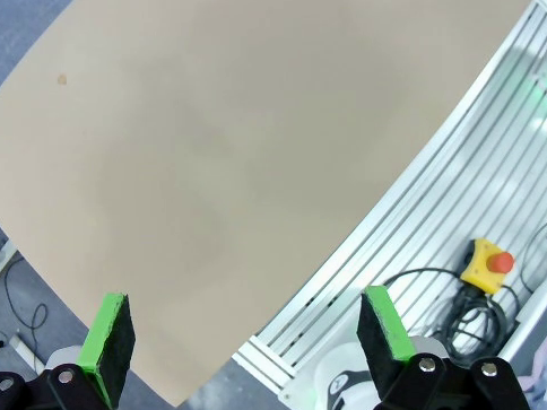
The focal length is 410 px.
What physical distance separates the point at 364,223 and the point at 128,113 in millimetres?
438

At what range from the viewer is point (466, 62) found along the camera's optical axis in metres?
0.580

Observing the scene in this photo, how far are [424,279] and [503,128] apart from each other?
33.7 cm

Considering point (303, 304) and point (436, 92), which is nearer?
point (436, 92)

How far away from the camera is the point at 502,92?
0.717 meters

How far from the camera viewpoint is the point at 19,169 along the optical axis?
58.7 cm

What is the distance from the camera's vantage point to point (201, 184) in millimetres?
584

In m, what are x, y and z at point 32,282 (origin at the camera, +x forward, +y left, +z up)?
(1.492, 1.003, -0.338)

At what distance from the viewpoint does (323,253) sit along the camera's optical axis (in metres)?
0.580

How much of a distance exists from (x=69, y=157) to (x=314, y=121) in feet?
1.254

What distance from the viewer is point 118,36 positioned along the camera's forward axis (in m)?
0.587

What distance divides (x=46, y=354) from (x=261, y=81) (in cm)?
155.0

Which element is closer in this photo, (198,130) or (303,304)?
(198,130)

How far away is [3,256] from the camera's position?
1447mm

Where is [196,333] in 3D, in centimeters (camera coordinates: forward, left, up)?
(58.1, 11.3, -19.2)

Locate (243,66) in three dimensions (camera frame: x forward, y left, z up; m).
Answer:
(0.584, 0.043, 0.206)

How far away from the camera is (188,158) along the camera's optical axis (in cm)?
58.4

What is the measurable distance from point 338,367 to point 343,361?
0.013m

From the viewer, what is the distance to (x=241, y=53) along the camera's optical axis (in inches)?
22.99

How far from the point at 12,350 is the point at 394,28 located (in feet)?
6.145

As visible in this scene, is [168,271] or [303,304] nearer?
[168,271]
